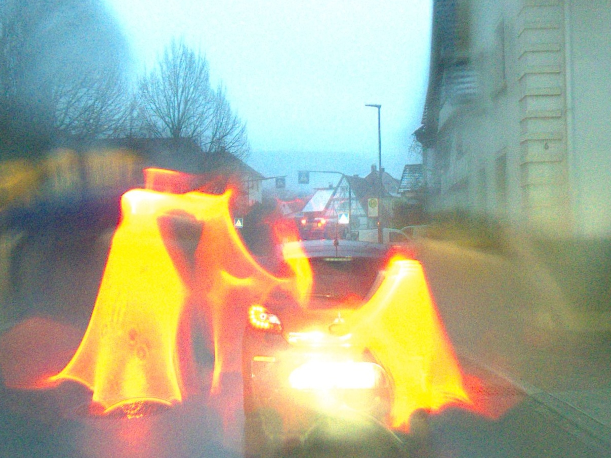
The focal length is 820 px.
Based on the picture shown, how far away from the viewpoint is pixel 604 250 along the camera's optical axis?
565 inches

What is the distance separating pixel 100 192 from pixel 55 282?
1352 cm

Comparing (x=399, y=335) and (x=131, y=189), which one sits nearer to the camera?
(x=399, y=335)

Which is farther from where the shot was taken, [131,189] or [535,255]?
[131,189]

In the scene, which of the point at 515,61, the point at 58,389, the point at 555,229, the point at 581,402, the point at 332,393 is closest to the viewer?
the point at 332,393

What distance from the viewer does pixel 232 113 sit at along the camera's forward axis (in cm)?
4516

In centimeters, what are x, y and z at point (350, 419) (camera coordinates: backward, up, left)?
(-621, -138, -34)

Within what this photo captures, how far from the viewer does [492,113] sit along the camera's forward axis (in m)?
18.4

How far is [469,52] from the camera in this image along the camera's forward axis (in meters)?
21.9

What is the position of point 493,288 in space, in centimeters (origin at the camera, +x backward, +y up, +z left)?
(-1764, -123, -407)

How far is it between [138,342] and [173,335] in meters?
0.59

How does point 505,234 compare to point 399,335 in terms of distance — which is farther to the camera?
point 505,234

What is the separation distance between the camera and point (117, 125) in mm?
28892

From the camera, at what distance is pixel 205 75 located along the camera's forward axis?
150ft

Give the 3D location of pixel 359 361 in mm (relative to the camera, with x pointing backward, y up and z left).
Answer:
(-6256, -965, -411)

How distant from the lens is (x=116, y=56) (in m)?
32.7

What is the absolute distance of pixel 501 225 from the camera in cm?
1734

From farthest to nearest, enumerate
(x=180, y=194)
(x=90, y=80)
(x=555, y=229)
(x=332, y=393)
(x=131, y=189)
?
(x=180, y=194), (x=131, y=189), (x=90, y=80), (x=555, y=229), (x=332, y=393)

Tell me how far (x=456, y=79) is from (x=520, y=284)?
9754mm

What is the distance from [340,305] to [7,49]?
2262 centimetres

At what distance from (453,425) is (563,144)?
30.0ft

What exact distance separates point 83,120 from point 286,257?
21.2m

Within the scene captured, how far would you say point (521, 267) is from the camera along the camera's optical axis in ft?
50.7
